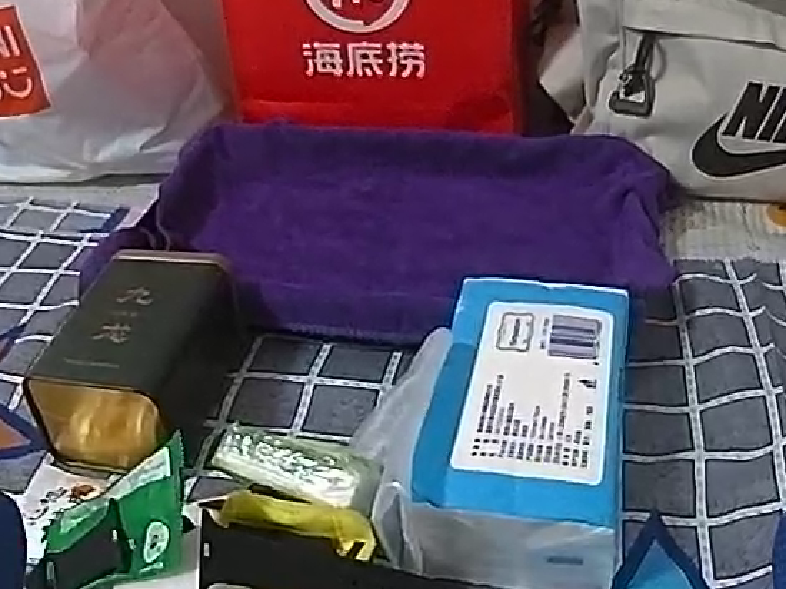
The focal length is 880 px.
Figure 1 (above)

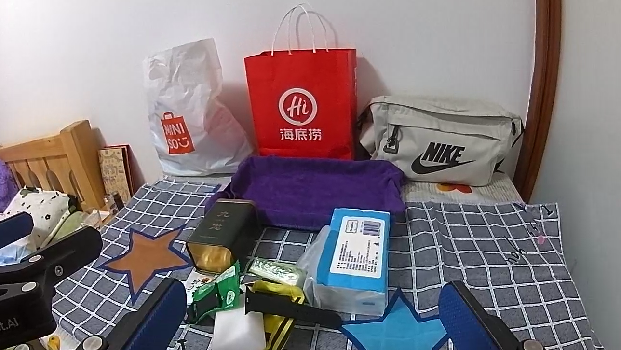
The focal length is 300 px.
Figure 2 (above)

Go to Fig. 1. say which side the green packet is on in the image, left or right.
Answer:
left
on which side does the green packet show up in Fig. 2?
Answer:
left
